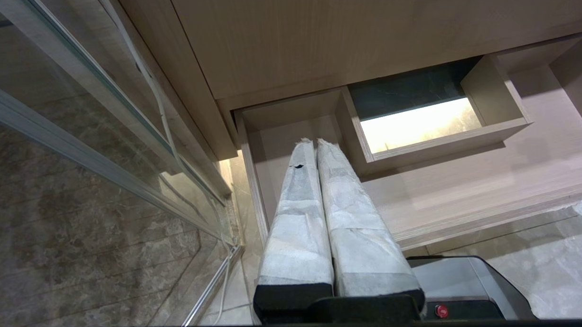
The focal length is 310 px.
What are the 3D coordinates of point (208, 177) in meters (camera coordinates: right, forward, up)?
(-0.216, 0.800, -0.040)

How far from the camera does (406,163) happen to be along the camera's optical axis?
76.2 cm

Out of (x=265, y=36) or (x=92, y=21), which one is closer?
(x=92, y=21)

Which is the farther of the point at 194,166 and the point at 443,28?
the point at 194,166

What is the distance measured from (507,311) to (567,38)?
681 millimetres

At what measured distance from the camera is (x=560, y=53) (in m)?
0.837

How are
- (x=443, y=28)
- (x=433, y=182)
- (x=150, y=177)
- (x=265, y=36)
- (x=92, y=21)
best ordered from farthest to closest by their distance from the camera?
(x=433, y=182)
(x=443, y=28)
(x=265, y=36)
(x=150, y=177)
(x=92, y=21)

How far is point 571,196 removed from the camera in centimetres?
61.0

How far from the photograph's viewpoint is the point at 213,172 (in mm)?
792

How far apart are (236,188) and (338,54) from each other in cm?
61.9

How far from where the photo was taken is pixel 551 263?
932 mm

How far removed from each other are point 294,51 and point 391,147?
0.444 m

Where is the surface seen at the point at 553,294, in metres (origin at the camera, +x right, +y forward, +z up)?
(0.780, 0.902, -0.389)

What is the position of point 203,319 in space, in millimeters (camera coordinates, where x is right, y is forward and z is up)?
(-251, 865, -450)

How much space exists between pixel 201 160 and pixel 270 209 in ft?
0.661

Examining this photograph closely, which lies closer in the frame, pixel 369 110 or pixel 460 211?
pixel 460 211

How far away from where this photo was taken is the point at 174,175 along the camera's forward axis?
0.522m

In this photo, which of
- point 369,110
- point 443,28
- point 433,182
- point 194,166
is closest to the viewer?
point 443,28

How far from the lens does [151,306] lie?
85.7cm

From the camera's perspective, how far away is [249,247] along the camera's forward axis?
3.146ft

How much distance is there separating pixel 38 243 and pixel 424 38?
47.24 inches

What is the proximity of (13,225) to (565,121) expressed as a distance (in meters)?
1.664

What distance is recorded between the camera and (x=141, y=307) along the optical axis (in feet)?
2.809
